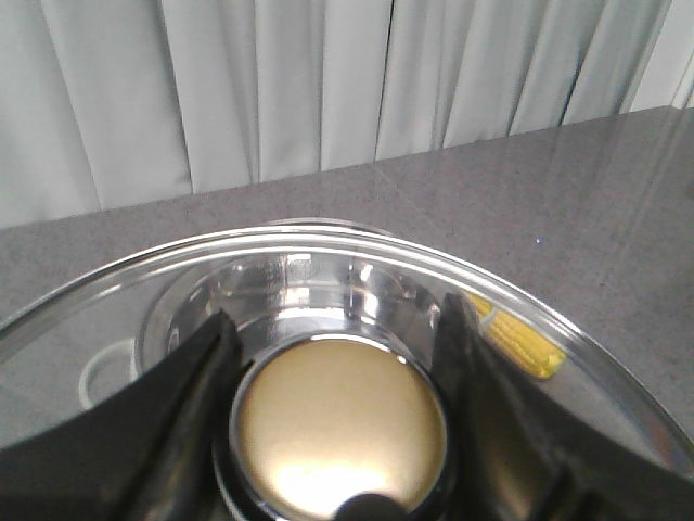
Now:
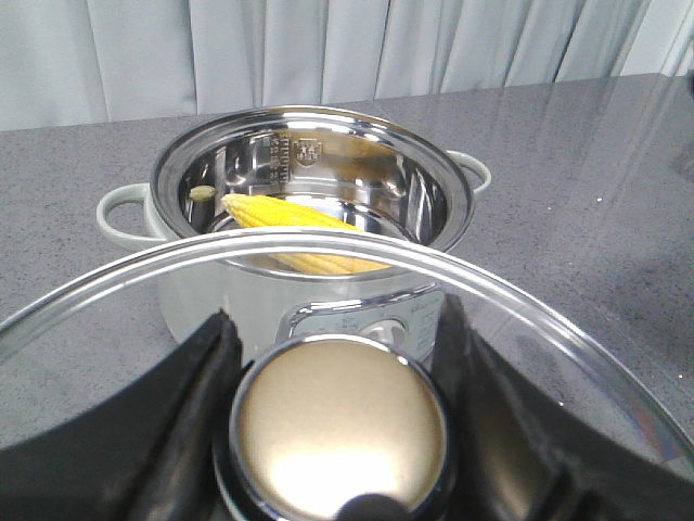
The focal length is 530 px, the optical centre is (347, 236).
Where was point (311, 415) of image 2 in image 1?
moved
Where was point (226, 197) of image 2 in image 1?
hidden
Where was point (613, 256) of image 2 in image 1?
[634, 346]
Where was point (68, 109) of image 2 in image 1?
[59, 202]
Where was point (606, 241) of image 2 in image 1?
[626, 326]
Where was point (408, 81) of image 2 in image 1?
[409, 140]
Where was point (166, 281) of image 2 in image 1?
hidden
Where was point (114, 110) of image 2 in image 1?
[107, 198]
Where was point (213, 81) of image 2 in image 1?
[207, 161]
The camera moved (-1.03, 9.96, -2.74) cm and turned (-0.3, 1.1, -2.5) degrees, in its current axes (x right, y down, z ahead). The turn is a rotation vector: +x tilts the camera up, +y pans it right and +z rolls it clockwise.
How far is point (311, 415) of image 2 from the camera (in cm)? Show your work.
Match in image 1: it moved, so can't triangulate
Depth: about 9.4 cm
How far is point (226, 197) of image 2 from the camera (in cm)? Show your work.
Match in image 1: hidden, so can't triangulate
Depth: about 45.5 cm
